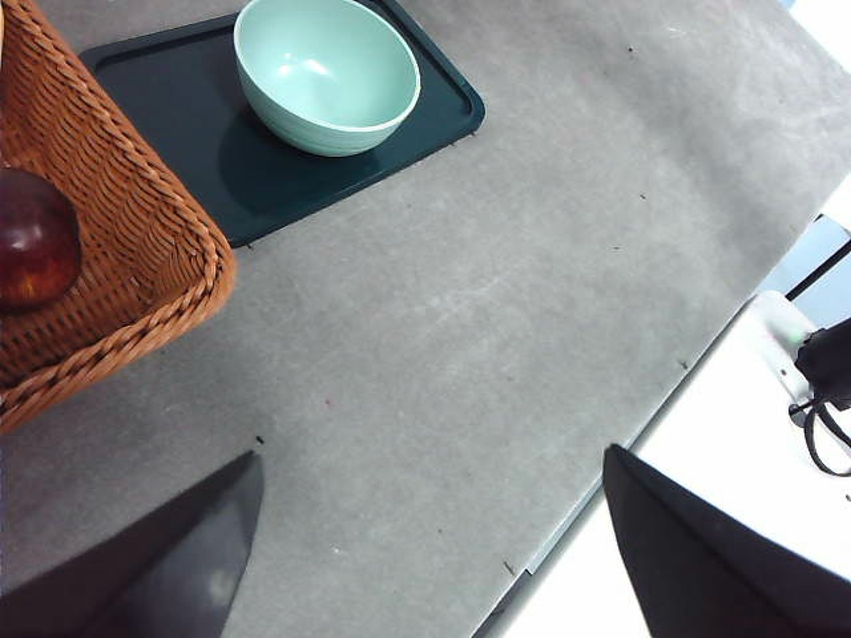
Work out how far the dark rectangular tray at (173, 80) is from the camera's viewpoint.

Approximately 40.7 centimeters

find the forward offset of the teal bowl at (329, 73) from the fingertips along the gripper's axis

Approximately 38.2 centimeters

Where's the dark rectangular tray relative to the claw, left or right?

Left

Determine if the end effector, advanced 9.4 centimeters along its pointing direction, would still be short of the basket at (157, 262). (Y/N)

Y

Relative to my gripper, is the teal bowl on the left or the right?

Left

how far left-right is the basket relative to the hand

Left by 14.7 centimeters

